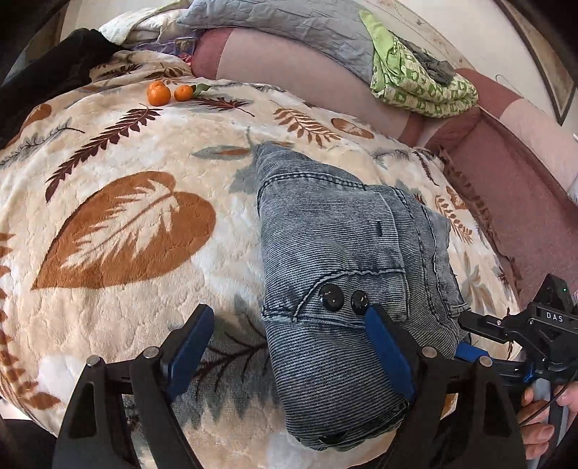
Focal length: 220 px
Q1. How much distance lies between the cream leaf-print blanket at column 126, row 224 and the point at column 169, row 211, point to point in metres?
A1. About 0.037 meters

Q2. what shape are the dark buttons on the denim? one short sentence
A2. The dark buttons are round.

Q3. Along the viewing direction, how far away is the point at column 316, row 387 in metres?
A3. About 0.084 meters

Q4. Would you say the cream leaf-print blanket at column 126, row 224 sits under 0.2 meters away from the camera? (yes/no)
A4. Yes

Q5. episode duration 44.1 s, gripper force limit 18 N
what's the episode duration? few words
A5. 44.1 s

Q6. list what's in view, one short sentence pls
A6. A robot gripper, a grey denim item, a leaf-print blanket, a green patterned cloth, small orange fruits, a pink sofa and part of a hand holding a device.

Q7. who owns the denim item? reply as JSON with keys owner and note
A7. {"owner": null, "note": "can't tell from the photo"}

